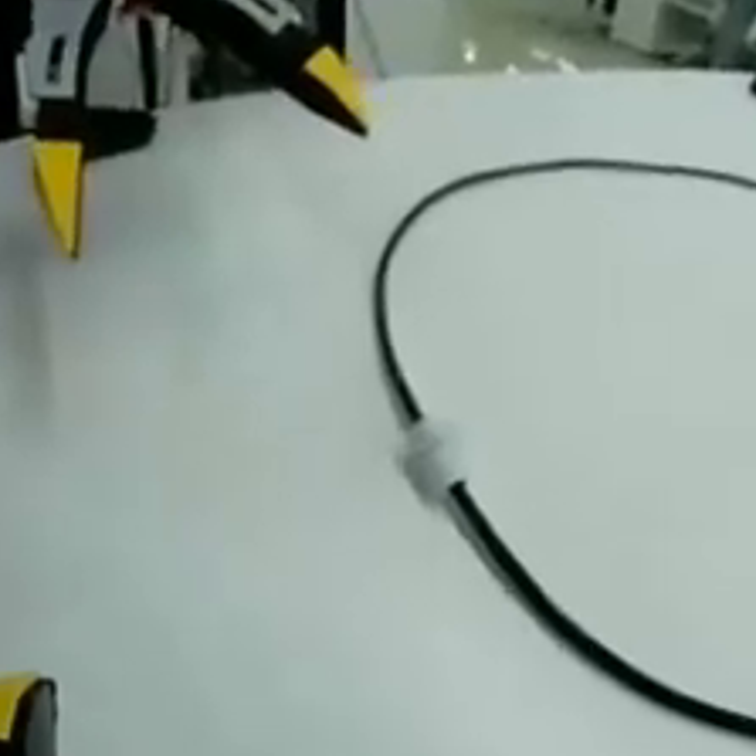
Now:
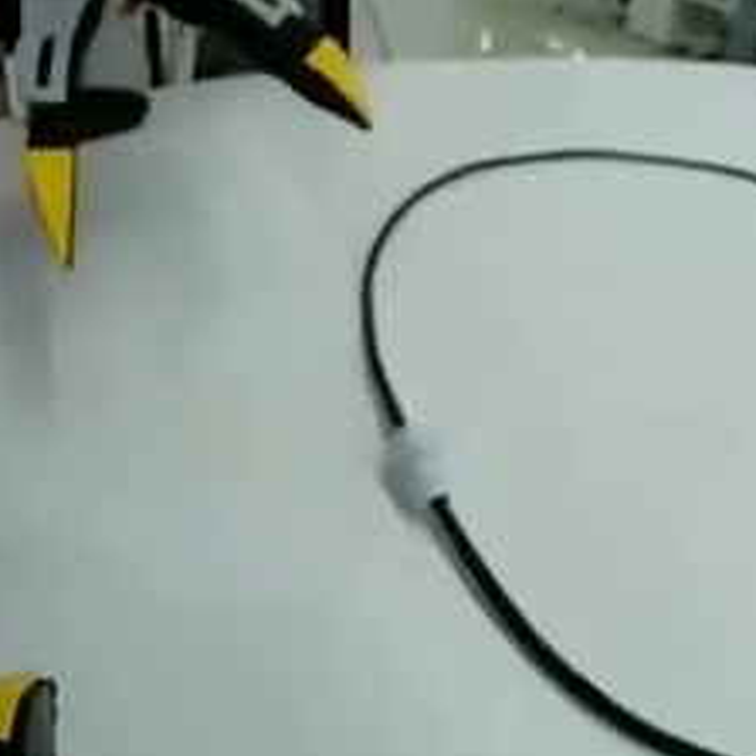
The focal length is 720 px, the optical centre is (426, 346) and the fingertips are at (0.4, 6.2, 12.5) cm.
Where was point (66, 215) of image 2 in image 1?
[72, 212]
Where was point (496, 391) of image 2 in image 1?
[506, 386]
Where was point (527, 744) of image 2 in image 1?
[542, 727]
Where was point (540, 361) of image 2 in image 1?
[547, 357]
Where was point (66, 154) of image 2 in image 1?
[73, 151]
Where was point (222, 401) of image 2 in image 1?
[242, 401]
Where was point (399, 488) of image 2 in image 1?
[418, 477]
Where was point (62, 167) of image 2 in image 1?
[69, 164]
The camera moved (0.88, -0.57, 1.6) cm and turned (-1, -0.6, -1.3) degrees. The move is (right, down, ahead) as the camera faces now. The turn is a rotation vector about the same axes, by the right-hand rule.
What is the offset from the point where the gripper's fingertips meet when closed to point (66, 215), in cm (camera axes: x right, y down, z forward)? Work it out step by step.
In image 1: (72, 212)
Lens distortion: too large to triangulate
Estimated depth ≈ 26.0 cm
Right of the camera ≈ -14.5 cm
Down from the camera ≈ -5.3 cm
From the fingertips = (right, down, depth) - fingertips = (-14.5, -5.3, 26.0) - (0.4, 6.2, 12.5) = (-14.9, -11.5, 13.5) cm
If I closed now, would that point be between the fingertips? no
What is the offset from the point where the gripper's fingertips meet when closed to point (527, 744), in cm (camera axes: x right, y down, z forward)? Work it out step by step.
In image 1: (542, 727)
Lens distortion: too large to triangulate
Estimated depth ≈ 19.4 cm
Right of the camera ≈ 3.1 cm
Down from the camera ≈ 12.1 cm
From the fingertips = (right, down, depth) - fingertips = (3.1, 12.1, 19.4) - (0.4, 6.2, 12.5) = (2.7, 5.9, 6.9) cm
If I closed now, would that point be between the fingertips? no
